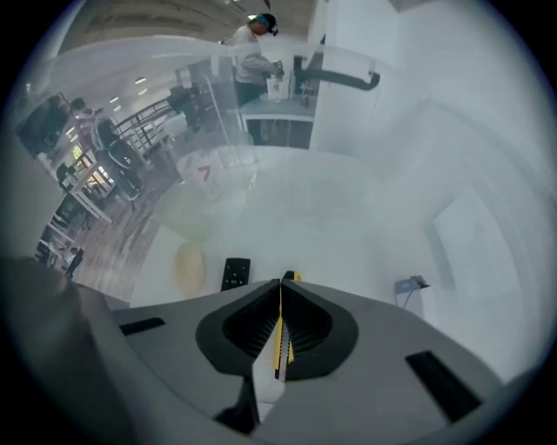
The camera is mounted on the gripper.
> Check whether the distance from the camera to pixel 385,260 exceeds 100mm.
yes
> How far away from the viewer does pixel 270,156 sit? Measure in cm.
39.6cm
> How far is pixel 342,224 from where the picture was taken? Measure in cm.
26.1cm
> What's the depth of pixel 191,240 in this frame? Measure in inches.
9.7in
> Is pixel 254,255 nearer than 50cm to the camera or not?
yes
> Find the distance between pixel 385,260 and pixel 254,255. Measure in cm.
26.0cm
